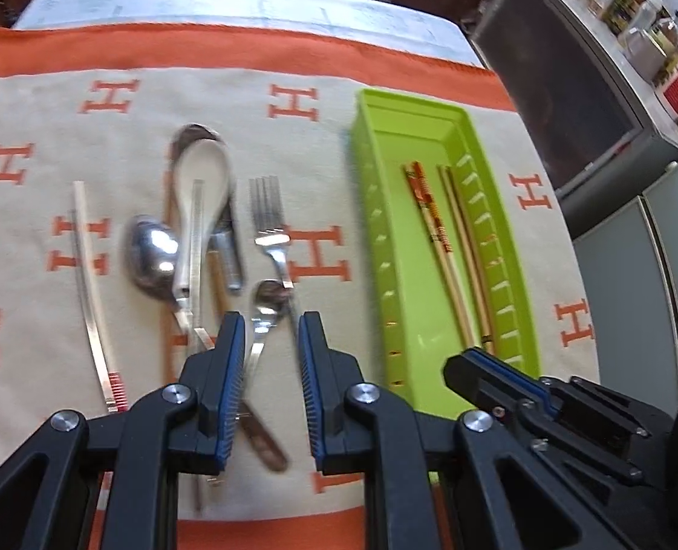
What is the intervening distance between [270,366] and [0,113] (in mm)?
331

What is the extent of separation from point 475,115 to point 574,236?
0.51 m

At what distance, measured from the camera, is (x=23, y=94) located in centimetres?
22.3

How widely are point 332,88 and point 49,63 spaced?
0.29 m

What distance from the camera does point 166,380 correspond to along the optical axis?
204mm

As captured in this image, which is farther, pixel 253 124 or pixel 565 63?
pixel 565 63

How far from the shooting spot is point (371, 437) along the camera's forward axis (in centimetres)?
7.3

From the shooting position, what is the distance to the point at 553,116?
2.217 feet

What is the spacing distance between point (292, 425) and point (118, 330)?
0.410 feet

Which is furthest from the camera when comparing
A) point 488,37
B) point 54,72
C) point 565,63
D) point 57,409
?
point 488,37

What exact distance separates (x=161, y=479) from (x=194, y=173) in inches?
8.81

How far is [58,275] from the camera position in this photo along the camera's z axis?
199mm

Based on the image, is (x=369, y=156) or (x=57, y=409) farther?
(x=369, y=156)

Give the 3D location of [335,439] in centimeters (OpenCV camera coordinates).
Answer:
(0.1, 3.4, 7.2)

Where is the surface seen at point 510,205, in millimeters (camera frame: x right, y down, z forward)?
(178, -64, 350)

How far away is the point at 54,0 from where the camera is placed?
0.904 ft

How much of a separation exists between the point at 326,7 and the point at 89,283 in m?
0.43

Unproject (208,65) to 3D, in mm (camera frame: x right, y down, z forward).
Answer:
(-118, -196, 294)

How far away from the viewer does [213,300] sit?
0.752 feet

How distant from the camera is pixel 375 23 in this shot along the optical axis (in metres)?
0.41

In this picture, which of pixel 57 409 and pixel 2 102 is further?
pixel 2 102

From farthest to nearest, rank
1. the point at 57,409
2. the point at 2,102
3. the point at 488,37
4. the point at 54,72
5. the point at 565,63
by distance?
the point at 488,37
the point at 565,63
the point at 54,72
the point at 2,102
the point at 57,409

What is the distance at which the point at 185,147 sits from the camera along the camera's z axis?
232 mm
